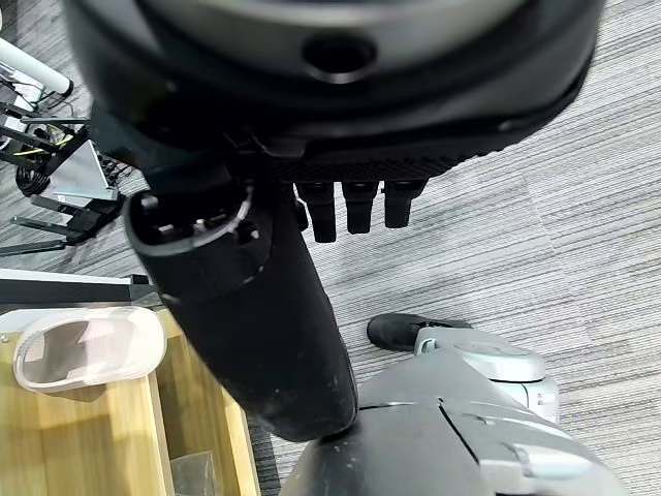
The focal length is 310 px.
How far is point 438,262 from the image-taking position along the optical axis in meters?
0.571

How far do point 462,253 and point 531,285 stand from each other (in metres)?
0.119

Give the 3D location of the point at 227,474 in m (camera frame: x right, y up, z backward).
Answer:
(-0.164, -0.358, -0.524)

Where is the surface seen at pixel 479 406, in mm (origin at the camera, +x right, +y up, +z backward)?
(61, -59, -126)

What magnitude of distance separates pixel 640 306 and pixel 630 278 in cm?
4.4

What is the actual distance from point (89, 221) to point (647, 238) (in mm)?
1144

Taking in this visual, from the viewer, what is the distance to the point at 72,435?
0.425 m

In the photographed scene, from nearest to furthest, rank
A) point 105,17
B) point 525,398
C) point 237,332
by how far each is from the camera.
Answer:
point 105,17
point 237,332
point 525,398

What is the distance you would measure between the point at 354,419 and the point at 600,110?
689mm

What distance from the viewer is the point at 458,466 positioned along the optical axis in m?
0.091

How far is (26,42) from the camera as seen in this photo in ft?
3.355

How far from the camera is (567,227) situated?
0.521 m

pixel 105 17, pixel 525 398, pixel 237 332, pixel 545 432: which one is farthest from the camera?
pixel 525 398

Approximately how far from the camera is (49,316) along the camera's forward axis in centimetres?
39.7

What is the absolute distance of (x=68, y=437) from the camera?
0.427 m

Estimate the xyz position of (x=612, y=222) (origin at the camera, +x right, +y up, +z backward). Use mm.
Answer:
(460, 58, -503)

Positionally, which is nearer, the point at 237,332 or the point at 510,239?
the point at 237,332

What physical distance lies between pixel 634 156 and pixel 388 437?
26.08 inches

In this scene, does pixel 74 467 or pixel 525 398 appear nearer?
pixel 525 398

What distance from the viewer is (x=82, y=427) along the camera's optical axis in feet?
1.387

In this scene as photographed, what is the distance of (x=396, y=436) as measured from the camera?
10.8cm

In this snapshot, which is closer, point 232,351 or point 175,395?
point 232,351

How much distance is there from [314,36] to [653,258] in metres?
0.674
